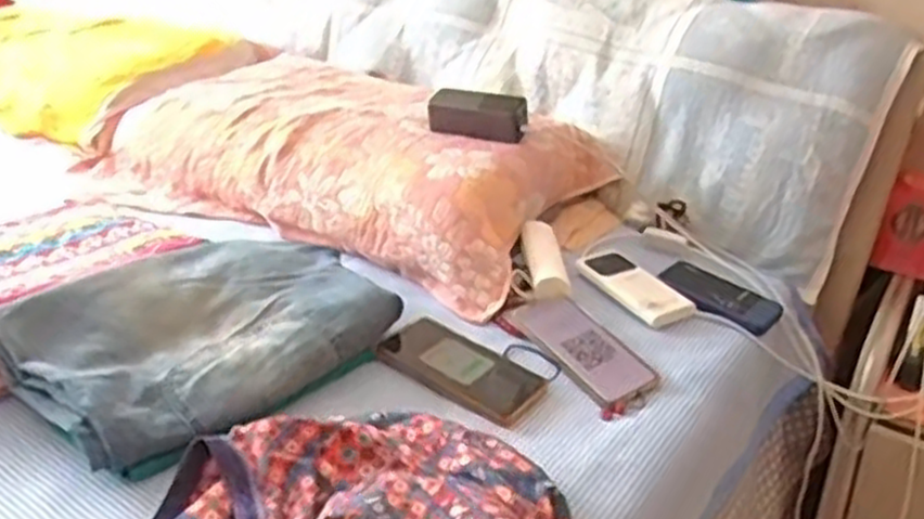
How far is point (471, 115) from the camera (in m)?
1.09
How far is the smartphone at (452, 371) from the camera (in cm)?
83.6
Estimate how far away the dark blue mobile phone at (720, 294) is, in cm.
99.4
